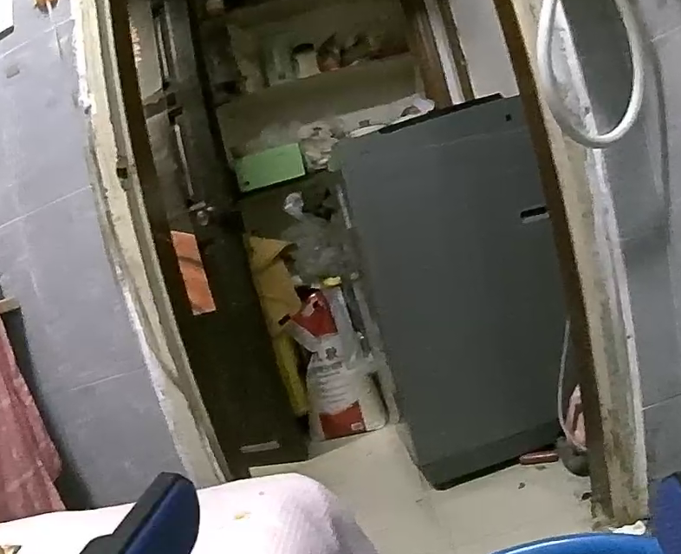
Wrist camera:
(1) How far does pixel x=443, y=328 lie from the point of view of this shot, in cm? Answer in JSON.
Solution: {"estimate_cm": 116.2}
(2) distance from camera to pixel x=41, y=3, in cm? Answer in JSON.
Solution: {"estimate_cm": 73.1}
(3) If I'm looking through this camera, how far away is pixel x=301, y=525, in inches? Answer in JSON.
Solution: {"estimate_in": 14.3}
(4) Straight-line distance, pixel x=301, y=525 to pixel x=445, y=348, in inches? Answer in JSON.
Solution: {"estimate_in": 33.4}
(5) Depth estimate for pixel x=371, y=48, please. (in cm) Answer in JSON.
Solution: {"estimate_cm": 198.8}
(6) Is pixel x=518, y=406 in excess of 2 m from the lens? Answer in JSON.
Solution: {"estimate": false}
